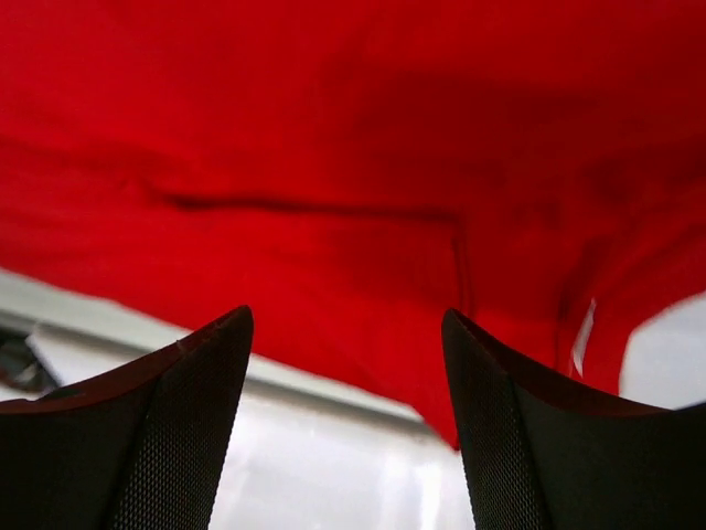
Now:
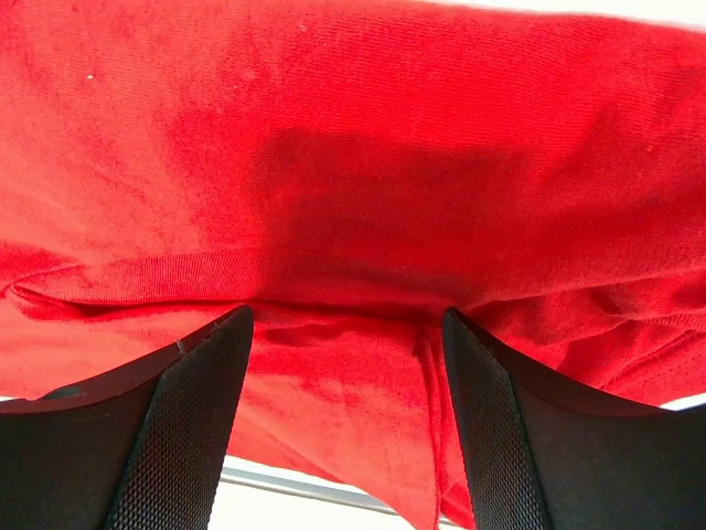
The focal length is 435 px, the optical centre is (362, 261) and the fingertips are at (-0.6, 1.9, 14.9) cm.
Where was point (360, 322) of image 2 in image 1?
[398, 226]
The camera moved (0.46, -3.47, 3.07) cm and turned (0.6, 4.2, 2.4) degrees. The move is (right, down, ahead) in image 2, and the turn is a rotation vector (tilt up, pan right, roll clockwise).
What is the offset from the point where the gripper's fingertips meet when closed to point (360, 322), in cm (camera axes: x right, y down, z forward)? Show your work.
Match in image 1: (398, 226)
Lens distortion: small
With the camera's turn undone = (398, 226) rotated by (-0.6, -4.2, -2.4) degrees = (365, 230)
Parallax in y = 230 - 322 = -92 px
Pixels from centre = 230 - 261 = -31 px
Depth = (focal length * move down - pixels from centre * move ahead) / parallax = (435 * (-3.47) - (-31) * 3.07) / (-92) = (-1509.45 - (-95.17)) / (-92) = -1414.28 / (-92) = 15.4 cm
Right of the camera = (x - centre x) * depth / focal length = (360 - 362) * 15.4 / 435 = -0.1 cm
Down from the camera = (y - centre y) * depth / focal length = (322 - 261) * 15.4 / 435 = 2.2 cm
From the fingertips = (right, down, depth) - fingertips = (-0.1, 2.2, 15.4) - (-0.6, 1.9, 14.9) = (0.5, 0.3, 0.5) cm
Between the fingers? yes
